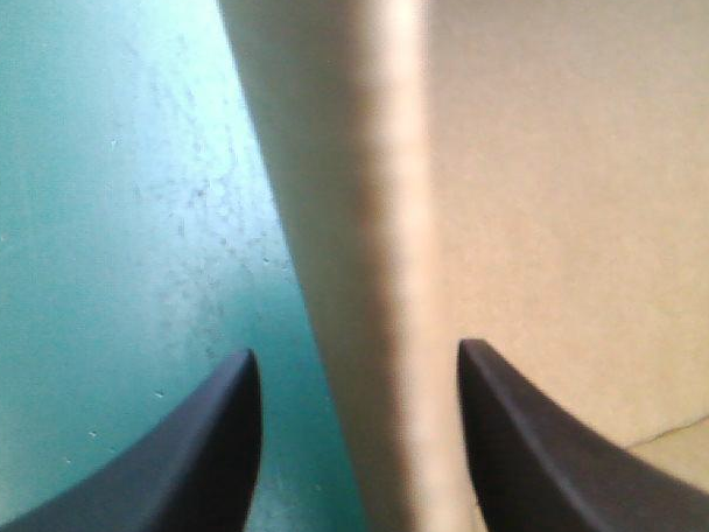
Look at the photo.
How far into the scene is the surface at (141, 411), counting from the camera, in inches? A rough figure will do. Leave out the unit.
=> 10
What distance separates the surface at (337, 471) from the camera, in inches? A rough figure will do. Leave out the unit.
=> 10
The surface at (111, 319) to the surface at (337, 471), how far, in inches? A rough figure will do. Leave out the unit.
=> 5
How far would I have to move to get from the surface at (141, 411) to the surface at (119, 120) in a straight line, in inches? A rough figure will do. Leave out the unit.
=> 5
Of the surface at (169, 67) and the surface at (646, 468), which is a longer way from the camera?
=> surface at (169, 67)
Estimate how far from the lens the surface at (119, 120) is. (Unit: inches) A rough figure will do. Leave out the unit.
=> 11
What depth would a depth sensor at the camera report for the surface at (111, 319), in inches? A rough figure will do. Leave out the unit.
=> 10
How far off is the surface at (70, 503) from whoever took this picture, in inches? A rough figure will do. Leave out the unit.
=> 3
